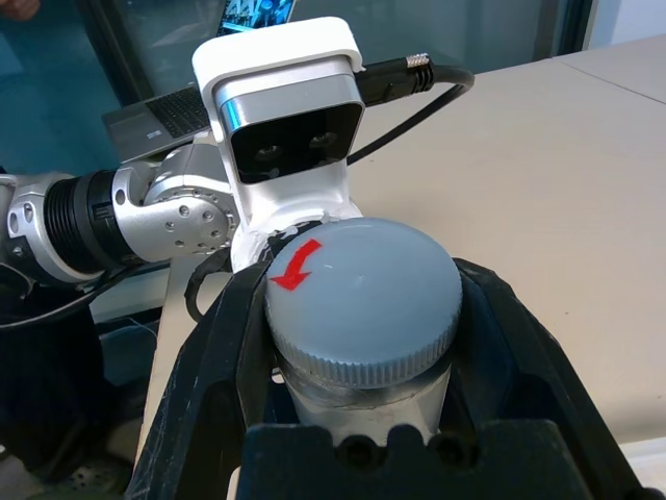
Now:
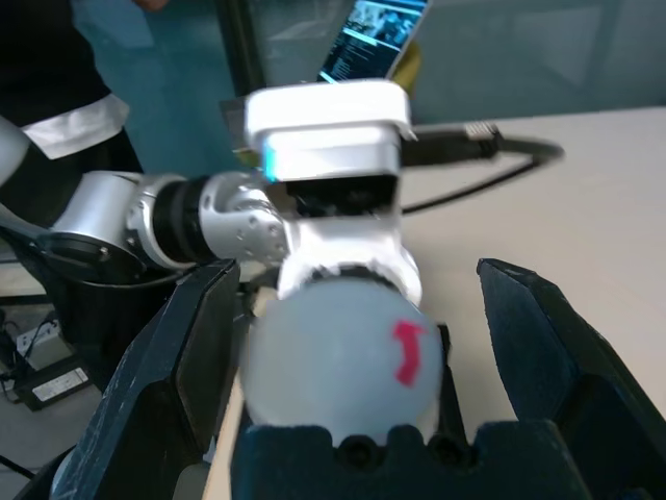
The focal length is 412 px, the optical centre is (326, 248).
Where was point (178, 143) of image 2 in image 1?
[71, 172]
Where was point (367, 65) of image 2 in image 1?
hidden
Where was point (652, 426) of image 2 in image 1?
on the gripper
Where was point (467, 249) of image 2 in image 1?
[388, 216]
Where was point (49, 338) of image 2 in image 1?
out of view
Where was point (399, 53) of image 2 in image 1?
hidden
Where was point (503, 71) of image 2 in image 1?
[389, 51]
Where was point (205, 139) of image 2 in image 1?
[101, 163]
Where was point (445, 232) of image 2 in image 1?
[365, 205]
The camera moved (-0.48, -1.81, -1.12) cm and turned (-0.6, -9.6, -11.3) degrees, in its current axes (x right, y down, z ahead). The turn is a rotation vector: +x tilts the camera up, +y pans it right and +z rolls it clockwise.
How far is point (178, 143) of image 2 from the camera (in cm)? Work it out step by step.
In image 1: (71, 172)
Lens distortion: small
With the camera's turn undone = (71, 172) rotated by (0.6, 9.6, 11.3) degrees = (175, 135)
Shift in y = 135 - 143 = -8 px, too small to triangulate
Depth ~ 105.6 cm
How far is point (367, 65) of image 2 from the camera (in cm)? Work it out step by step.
In image 1: hidden, so can't triangulate
Depth ~ 52.6 cm
